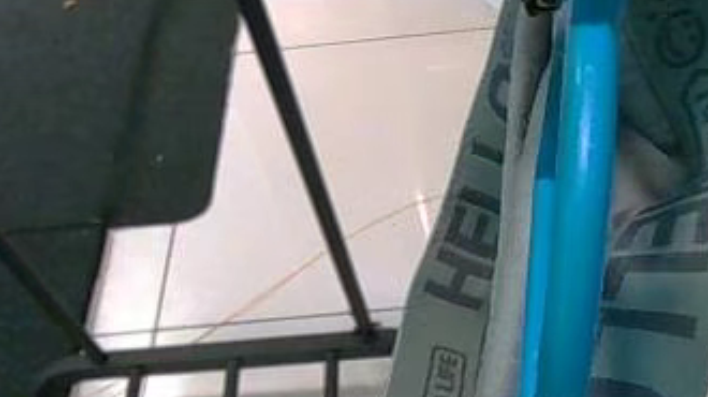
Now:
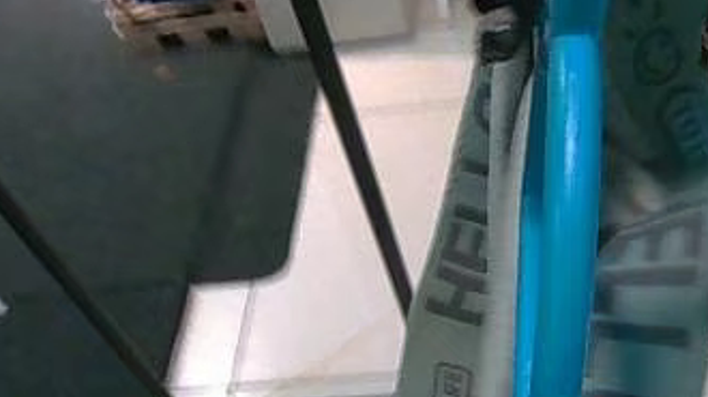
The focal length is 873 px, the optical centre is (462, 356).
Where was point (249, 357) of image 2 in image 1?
[174, 298]
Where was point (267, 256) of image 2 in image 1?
[189, 196]
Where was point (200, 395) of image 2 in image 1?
[123, 338]
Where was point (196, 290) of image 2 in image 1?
[114, 231]
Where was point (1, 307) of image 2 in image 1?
out of view
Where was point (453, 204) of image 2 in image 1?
moved
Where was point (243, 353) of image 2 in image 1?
[167, 294]
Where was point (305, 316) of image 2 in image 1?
[229, 257]
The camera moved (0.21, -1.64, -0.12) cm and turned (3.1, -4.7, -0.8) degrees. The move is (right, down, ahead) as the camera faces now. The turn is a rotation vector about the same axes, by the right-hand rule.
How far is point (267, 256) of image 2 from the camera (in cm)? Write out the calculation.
Match in image 1: (189, 196)
Lens distortion: small
With the camera's turn undone = (189, 196) rotated by (-3.1, 4.7, 0.8) degrees = (270, 244)
Parallax in y = 244 − 256 = -12 px
Pixels from centre = 244 − 356 = -112 px
Depth = (focal length × move down − pixels from centre × move ahead) / parallax = (873 × (-1.64) − (-112) × (-0.12)) / (-12) = (-1431.72 − 13.44) / (-12) = -1445.16 / (-12) = 120.4 cm
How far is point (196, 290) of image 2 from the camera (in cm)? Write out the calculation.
Match in image 1: (114, 231)
Lens distortion: small
With the camera's turn undone = (114, 231) rotated by (-3.1, 4.7, 0.8) degrees = (198, 278)
Parallax in y = 278 − 290 = -12 px
Pixels from centre = 278 − 356 = -78 px
Depth = (focal length × move down − pixels from centre × move ahead) / parallax = (873 × (-1.64) − (-78) × (-0.12)) / (-12) = (-1431.72 − 9.36) / (-12) = -1441.08 / (-12) = 120.1 cm
